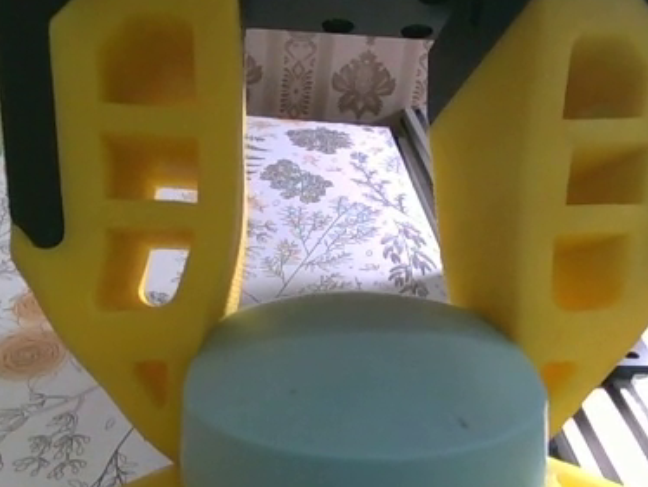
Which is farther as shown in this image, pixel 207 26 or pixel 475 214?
pixel 475 214

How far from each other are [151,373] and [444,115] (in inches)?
2.47

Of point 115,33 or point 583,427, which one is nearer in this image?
point 115,33

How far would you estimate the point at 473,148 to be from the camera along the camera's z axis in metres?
0.10

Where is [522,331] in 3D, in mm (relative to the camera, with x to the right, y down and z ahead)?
(25, 11, 85)

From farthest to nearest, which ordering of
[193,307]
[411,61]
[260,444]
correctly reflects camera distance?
[411,61], [193,307], [260,444]

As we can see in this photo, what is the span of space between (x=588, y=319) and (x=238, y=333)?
0.04 meters

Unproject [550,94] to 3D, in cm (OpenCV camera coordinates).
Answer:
(2.7, -1.8, 7.9)

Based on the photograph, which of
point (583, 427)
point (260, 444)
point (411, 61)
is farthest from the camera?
point (411, 61)

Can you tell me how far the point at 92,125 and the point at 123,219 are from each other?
0.01 m

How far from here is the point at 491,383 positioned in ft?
0.23

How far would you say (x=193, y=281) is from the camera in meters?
0.08

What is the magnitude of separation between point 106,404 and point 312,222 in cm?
21.8

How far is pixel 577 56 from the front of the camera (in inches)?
3.19

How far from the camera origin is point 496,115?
90 mm

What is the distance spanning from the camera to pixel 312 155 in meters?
0.60

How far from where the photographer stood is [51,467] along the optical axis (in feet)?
0.99

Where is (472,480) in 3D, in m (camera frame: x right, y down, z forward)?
(0.013, 0.021, 0.060)

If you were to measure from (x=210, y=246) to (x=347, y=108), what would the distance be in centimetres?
66.0

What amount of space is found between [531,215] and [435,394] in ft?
0.09

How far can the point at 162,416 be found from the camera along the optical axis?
84 mm

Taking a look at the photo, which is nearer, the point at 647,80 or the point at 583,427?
the point at 647,80

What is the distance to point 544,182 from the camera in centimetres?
8.1
